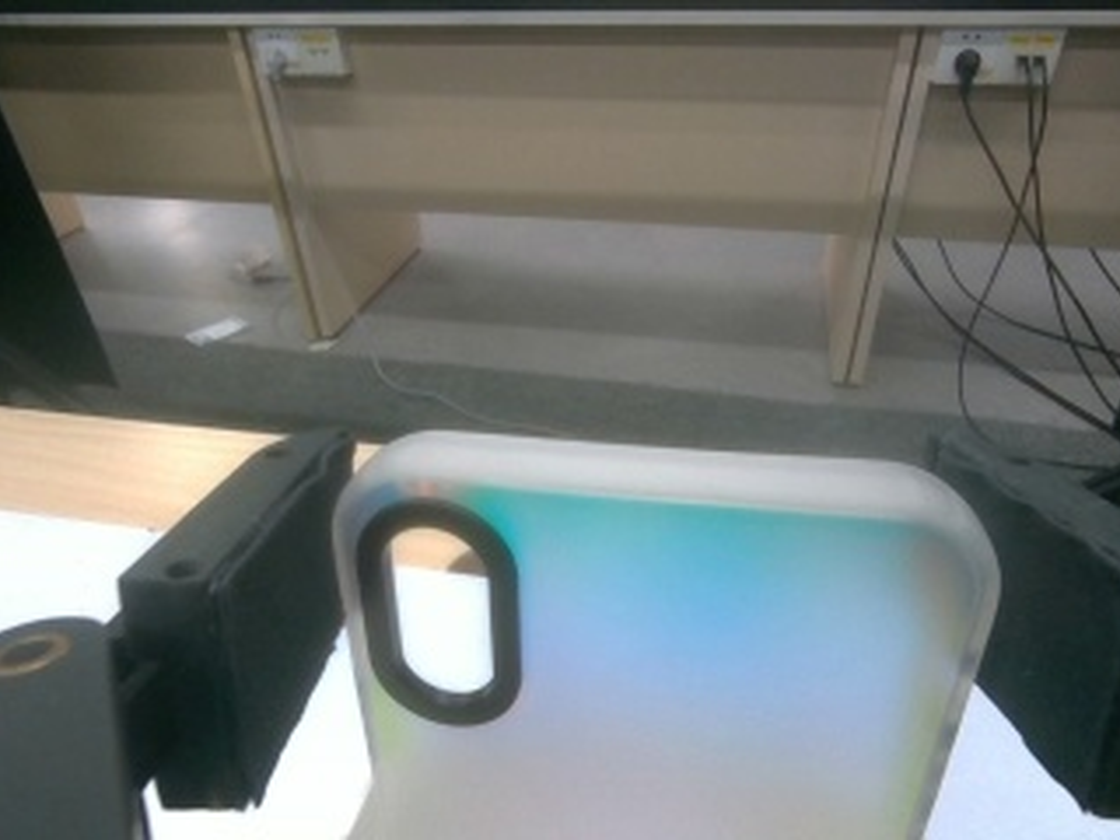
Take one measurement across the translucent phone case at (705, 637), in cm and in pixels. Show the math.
Physical span ≈ 6.9 cm
Edges: (351, 637), (985, 637)
Apparent span = 985 − 351 = 634 px
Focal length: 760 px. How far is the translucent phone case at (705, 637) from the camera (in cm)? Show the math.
Depth = focal length × physical span / apparent span = 760 × 6.9 / 634 = 8.3 cm
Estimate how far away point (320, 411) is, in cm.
157.3
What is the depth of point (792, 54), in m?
1.272
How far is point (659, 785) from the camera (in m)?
0.091
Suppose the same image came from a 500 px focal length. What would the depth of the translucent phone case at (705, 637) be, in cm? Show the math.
Depth = focal length × physical span / apparent span = 500 × 6.9 / 634 = 5.4 cm
